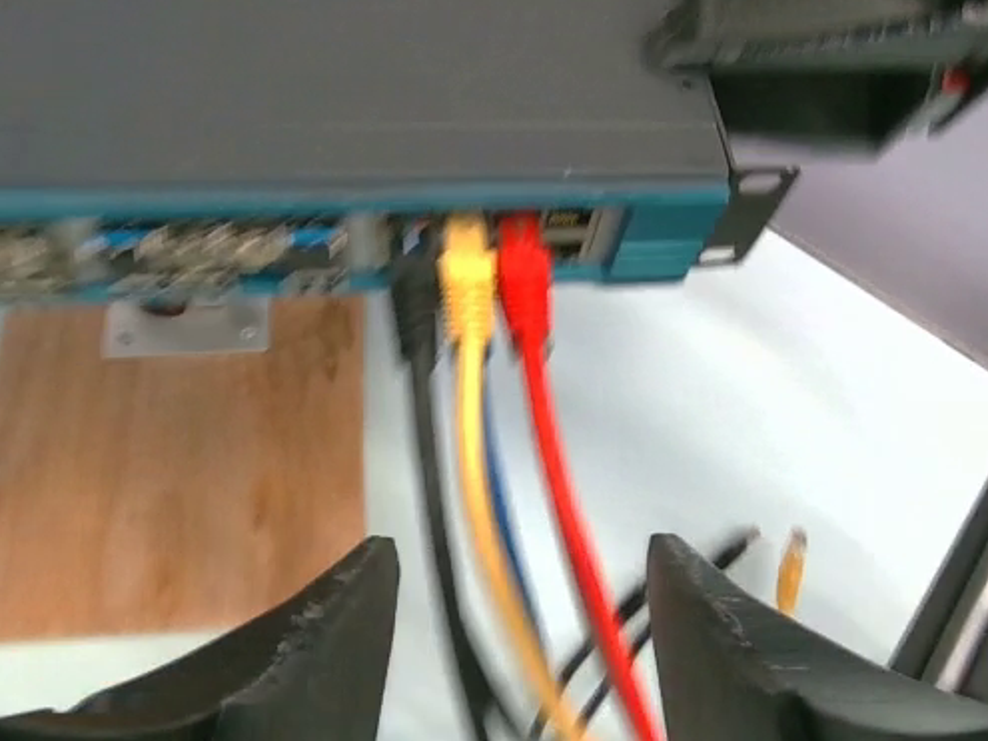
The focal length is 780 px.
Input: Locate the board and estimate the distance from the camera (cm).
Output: (164, 478), 45.4 cm
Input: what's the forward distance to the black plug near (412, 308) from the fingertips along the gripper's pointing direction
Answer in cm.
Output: The gripper's remaining advance to be level with the black plug near (412, 308) is 6.9 cm.
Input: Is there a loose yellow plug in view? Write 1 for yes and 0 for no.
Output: 1
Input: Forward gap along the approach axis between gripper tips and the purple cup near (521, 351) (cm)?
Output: I don't see the purple cup anywhere in the frame.
